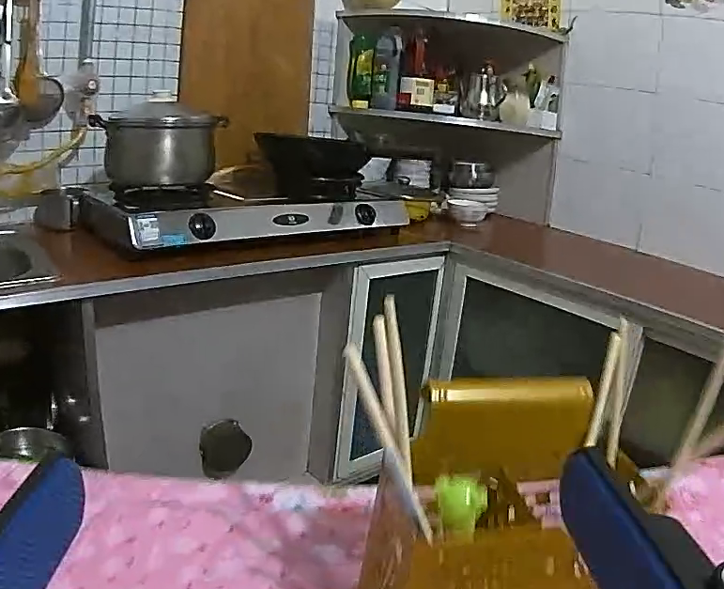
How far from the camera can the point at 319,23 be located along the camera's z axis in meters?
1.693

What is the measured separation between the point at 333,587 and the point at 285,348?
0.957 metres

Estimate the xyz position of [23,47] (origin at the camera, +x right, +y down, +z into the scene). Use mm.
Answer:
(-782, -585, 1106)

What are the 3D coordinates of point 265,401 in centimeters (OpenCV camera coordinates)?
(-22.1, 24.6, 131.0)

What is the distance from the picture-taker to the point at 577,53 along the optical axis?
1.683m

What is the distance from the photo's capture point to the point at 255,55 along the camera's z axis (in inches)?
61.46

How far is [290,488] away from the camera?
457 mm

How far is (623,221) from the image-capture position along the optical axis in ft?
5.487

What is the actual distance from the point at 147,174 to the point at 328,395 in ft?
2.190

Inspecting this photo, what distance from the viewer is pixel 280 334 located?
1.278 m

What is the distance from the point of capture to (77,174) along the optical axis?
4.353ft

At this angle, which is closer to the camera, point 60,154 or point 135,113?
point 135,113

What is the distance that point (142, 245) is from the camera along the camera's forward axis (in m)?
0.992

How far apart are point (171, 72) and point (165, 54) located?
0.053m

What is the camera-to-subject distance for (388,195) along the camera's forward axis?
4.910 feet

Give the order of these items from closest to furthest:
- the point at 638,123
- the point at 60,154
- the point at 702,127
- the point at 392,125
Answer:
the point at 60,154 < the point at 702,127 < the point at 638,123 < the point at 392,125

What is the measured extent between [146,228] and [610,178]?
1.378 metres

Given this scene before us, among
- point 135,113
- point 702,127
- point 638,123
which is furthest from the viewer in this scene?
point 638,123

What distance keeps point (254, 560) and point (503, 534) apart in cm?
19.9

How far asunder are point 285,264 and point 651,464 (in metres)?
0.914

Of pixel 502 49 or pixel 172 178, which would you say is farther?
pixel 502 49

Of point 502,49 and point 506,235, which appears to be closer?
point 506,235

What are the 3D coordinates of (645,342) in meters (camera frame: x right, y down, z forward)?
(0.593, 0.099, 1.108)
